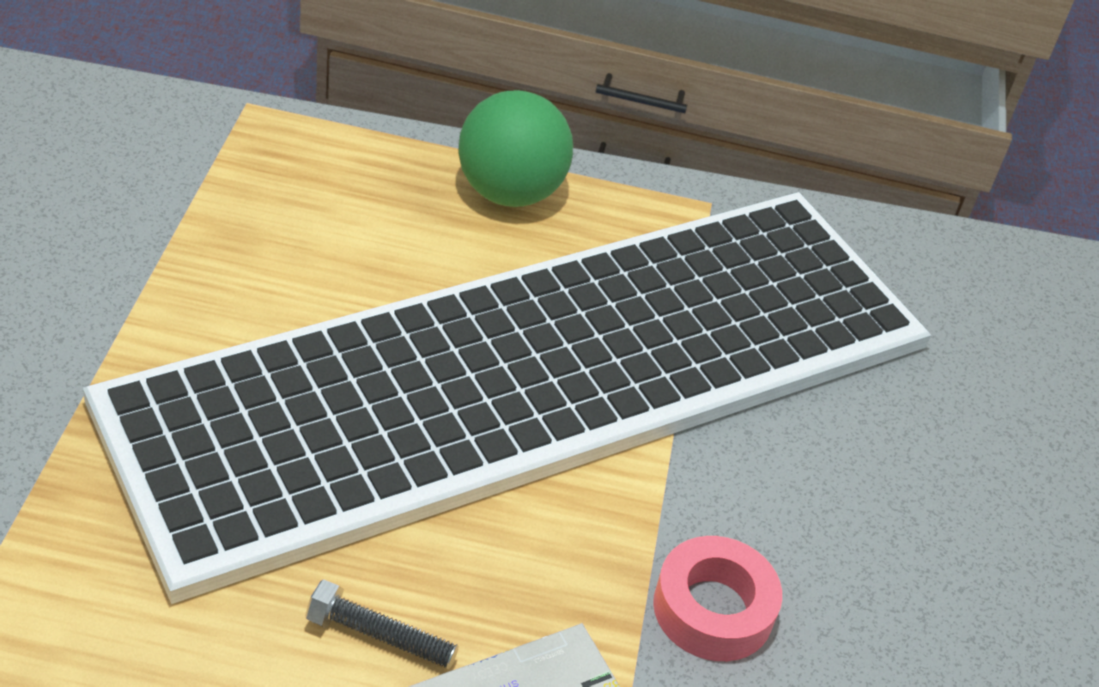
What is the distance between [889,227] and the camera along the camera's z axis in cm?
92.7

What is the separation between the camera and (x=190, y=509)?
691 millimetres

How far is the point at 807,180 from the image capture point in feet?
6.473

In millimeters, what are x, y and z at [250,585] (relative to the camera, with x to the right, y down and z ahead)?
(-135, 109, 687)

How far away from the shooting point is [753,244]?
872 mm

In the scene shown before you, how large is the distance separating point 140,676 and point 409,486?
149 mm

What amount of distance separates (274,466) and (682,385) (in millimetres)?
213

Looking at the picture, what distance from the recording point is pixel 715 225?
0.879 m

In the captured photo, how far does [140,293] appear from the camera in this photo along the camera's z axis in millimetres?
807

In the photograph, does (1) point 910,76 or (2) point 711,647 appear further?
(1) point 910,76

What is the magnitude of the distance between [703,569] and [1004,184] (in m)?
1.576

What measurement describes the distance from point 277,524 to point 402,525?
0.198ft

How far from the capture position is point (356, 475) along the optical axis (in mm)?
717

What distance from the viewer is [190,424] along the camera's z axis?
2.388 ft

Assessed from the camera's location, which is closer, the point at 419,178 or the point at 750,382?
the point at 750,382

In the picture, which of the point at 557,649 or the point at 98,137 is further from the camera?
the point at 98,137

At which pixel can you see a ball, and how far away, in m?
(515,148), 0.846 m

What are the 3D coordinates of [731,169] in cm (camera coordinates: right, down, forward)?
(23.8, -22.8, 198.6)
